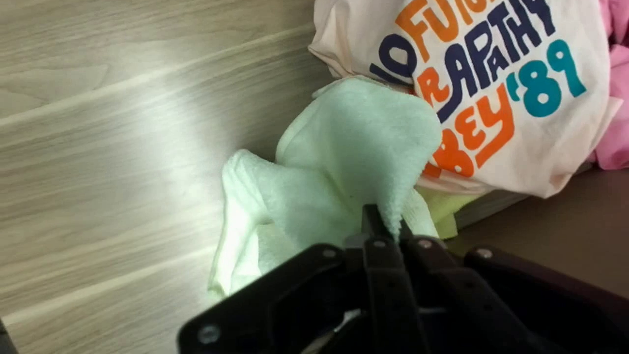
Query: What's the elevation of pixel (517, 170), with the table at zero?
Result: roughly 5.8 centimetres
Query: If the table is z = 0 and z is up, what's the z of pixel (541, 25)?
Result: roughly 6.5 centimetres
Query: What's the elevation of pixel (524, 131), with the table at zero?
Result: roughly 5.6 centimetres
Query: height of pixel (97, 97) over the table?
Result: roughly 0.0 centimetres
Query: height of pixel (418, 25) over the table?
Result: roughly 8.0 centimetres
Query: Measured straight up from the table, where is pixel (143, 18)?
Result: roughly 0.0 centimetres
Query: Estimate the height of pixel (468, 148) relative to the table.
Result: roughly 6.7 centimetres
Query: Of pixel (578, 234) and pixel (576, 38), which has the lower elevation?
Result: pixel (576, 38)
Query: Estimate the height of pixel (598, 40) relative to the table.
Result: roughly 6.2 centimetres
